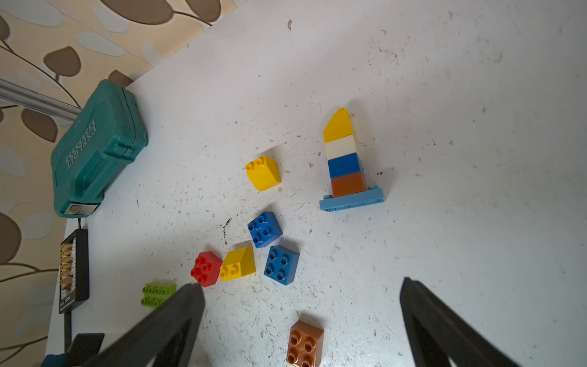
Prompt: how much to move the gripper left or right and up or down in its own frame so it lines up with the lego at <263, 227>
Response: Shift 4.4cm to the left and 7.6cm down.

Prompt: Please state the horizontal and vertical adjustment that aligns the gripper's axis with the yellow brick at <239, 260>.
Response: Shift 7.4cm to the left and 10.8cm down.

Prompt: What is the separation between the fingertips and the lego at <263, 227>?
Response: Close to 16.6cm.

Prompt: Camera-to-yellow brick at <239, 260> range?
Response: I'd estimate 25.3cm.

